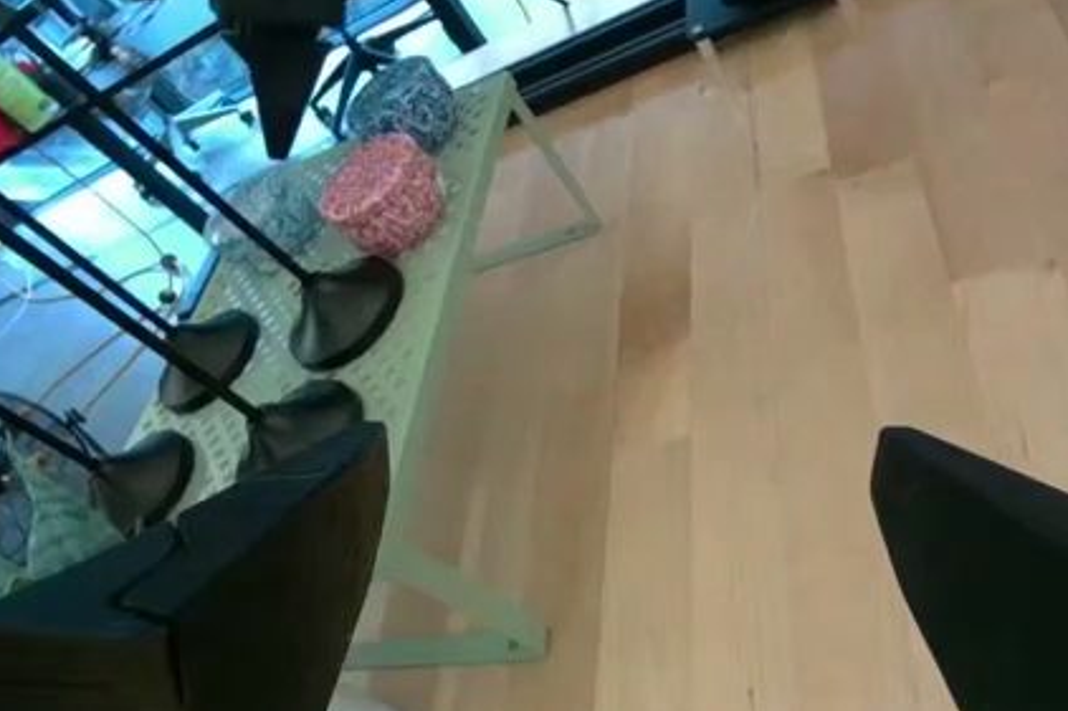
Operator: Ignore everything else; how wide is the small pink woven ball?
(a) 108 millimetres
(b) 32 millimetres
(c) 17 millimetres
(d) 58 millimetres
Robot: d
